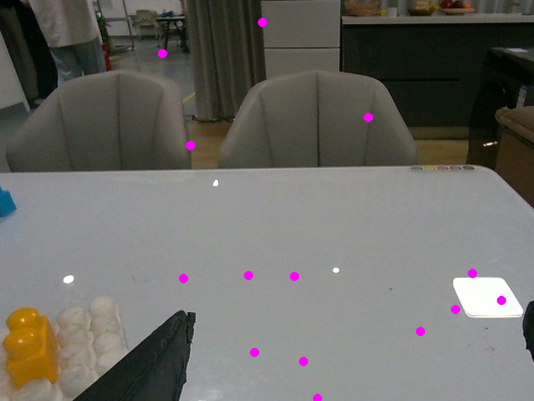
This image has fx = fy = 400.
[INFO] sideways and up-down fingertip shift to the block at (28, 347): 0.260 m left; 0.205 m down
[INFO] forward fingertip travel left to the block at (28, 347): 0.179 m
